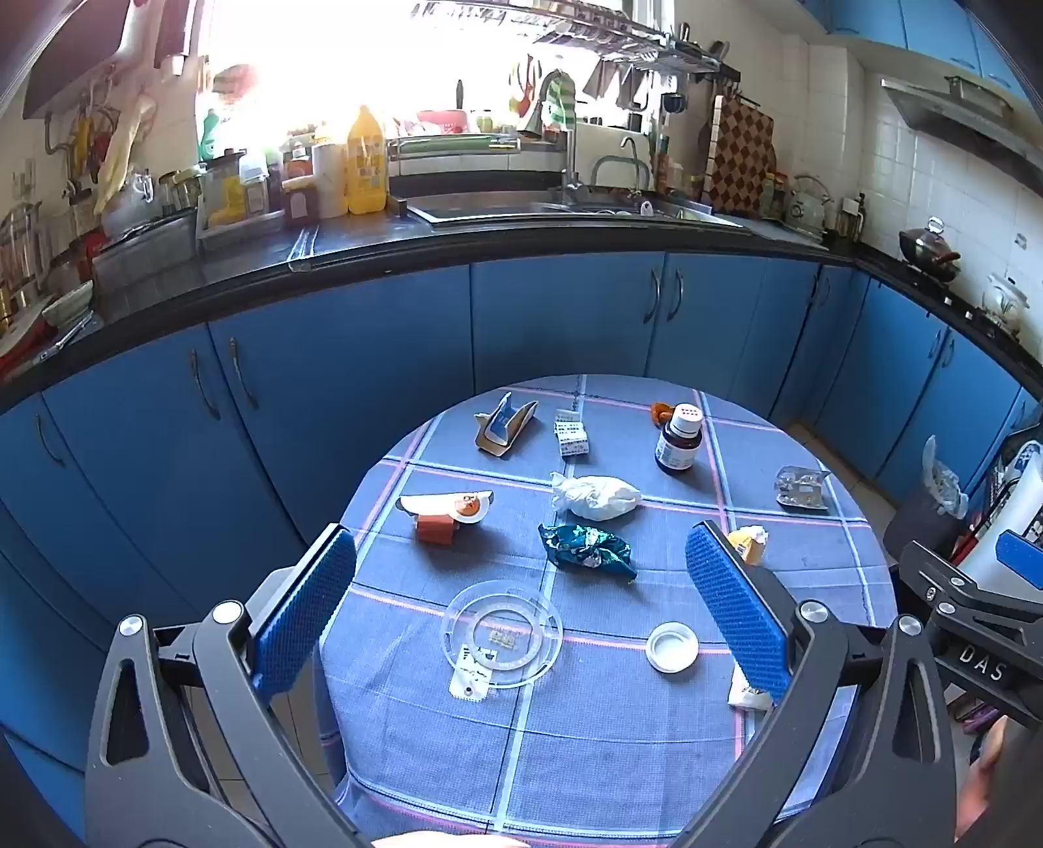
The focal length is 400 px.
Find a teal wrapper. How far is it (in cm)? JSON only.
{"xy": [587, 550], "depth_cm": 30.9}
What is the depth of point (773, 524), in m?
0.352
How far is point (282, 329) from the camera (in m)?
0.455
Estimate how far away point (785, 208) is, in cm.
128.1
